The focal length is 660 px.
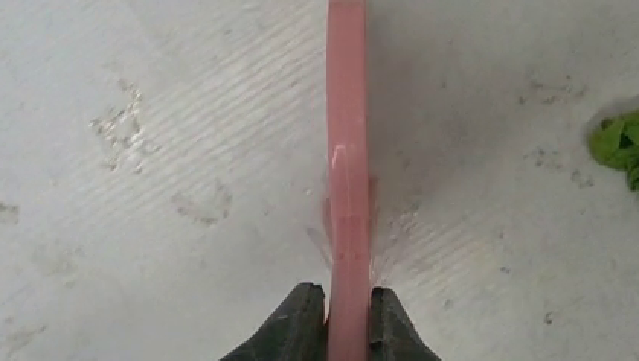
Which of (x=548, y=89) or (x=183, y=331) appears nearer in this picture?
(x=548, y=89)

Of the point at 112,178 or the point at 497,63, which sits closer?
the point at 497,63

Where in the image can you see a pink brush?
[346, 156]

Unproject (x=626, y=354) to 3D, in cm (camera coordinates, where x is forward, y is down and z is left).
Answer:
(28.7, 7.9, -14.0)

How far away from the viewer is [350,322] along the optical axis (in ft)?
0.381

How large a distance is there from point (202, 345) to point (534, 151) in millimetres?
172

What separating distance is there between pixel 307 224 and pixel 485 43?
107 millimetres

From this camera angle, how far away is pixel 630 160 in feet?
0.861

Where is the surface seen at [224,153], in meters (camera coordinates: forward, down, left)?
(0.288, -0.011, 0.040)

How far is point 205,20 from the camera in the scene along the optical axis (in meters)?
0.280

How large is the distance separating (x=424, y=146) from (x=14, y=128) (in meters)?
0.176

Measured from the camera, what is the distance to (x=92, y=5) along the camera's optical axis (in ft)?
0.928

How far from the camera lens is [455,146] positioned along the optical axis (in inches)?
10.98

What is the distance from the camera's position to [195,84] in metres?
0.285

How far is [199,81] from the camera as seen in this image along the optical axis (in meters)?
0.284

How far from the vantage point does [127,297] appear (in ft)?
0.995

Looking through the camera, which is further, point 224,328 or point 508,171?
point 224,328

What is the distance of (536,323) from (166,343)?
0.554 ft
